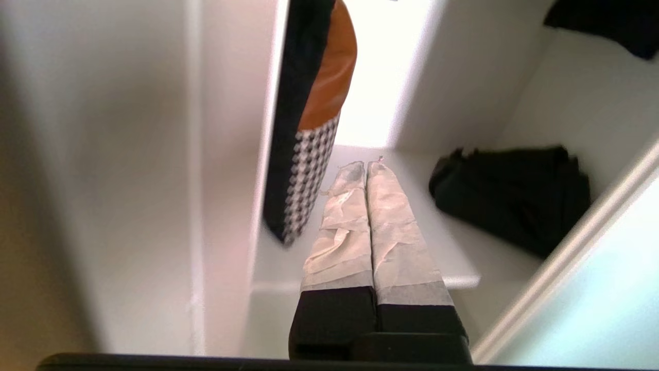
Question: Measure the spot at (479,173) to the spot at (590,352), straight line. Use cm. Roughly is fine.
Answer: about 45 cm

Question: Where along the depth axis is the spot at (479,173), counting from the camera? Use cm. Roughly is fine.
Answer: about 85 cm

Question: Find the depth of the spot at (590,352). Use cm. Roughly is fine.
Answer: about 70 cm

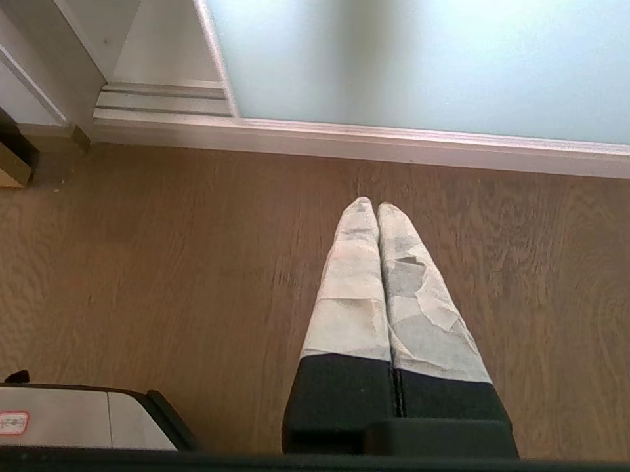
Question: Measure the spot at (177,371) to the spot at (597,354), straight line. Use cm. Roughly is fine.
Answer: about 72 cm

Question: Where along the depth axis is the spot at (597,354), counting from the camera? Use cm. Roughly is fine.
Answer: about 70 cm

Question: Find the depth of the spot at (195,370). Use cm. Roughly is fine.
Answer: about 70 cm

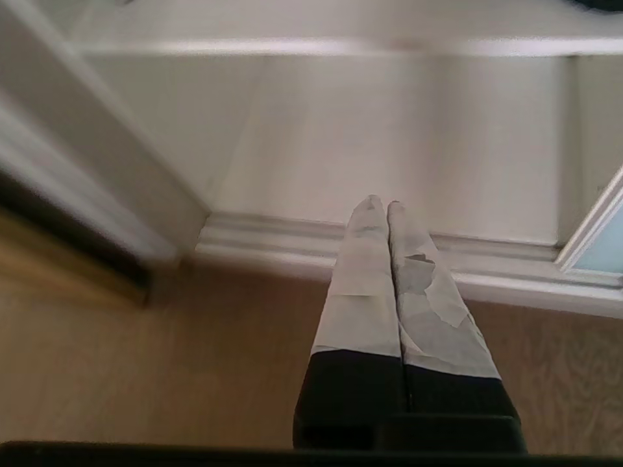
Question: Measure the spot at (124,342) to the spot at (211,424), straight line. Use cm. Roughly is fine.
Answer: about 28 cm

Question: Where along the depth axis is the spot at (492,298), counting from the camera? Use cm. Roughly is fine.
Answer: about 78 cm

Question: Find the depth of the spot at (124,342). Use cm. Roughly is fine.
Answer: about 94 cm

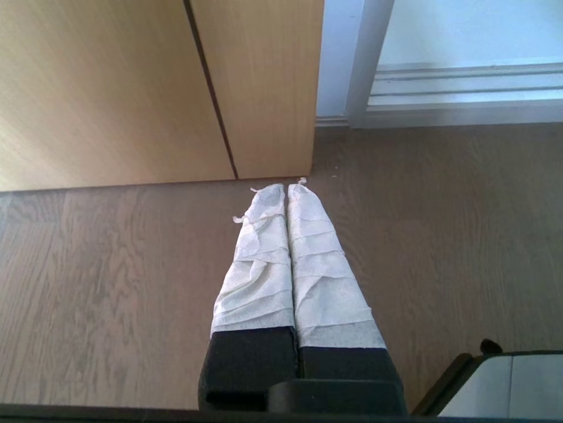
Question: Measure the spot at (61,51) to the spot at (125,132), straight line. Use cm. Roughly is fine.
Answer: about 18 cm

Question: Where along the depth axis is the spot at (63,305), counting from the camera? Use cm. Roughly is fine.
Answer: about 72 cm

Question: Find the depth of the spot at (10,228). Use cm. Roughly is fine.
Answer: about 79 cm

